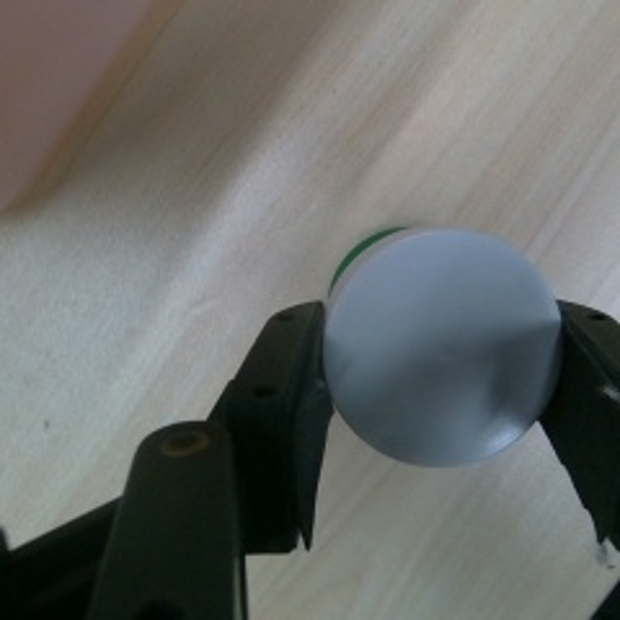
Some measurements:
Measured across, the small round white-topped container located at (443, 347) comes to 3.9 centimeters.
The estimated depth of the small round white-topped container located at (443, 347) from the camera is 9.1 centimeters.
